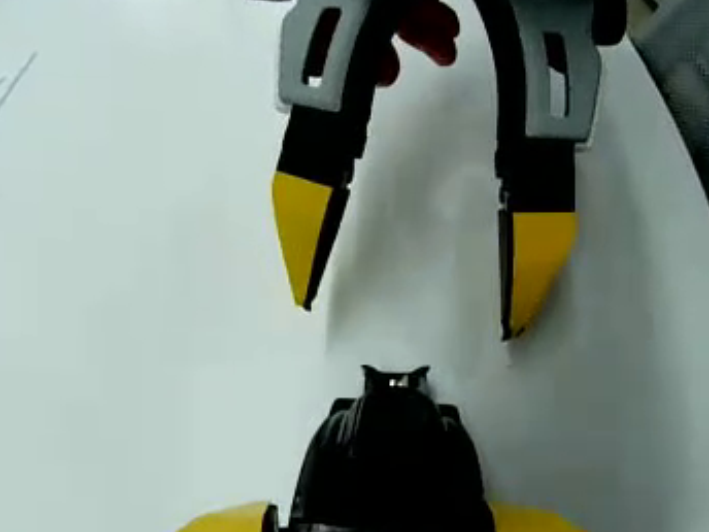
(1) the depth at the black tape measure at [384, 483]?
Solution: 8.0 centimetres.
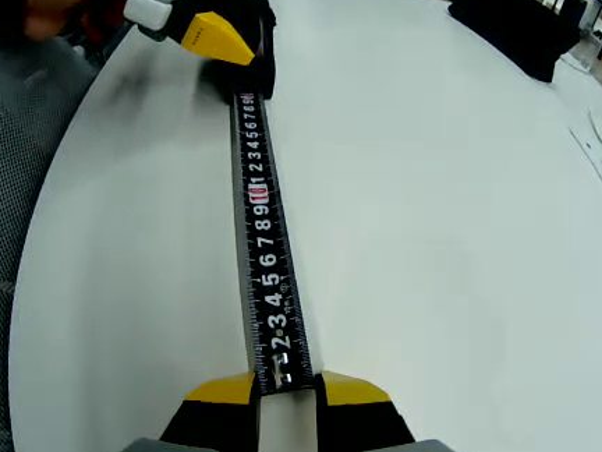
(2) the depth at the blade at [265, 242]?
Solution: 14.6 centimetres.
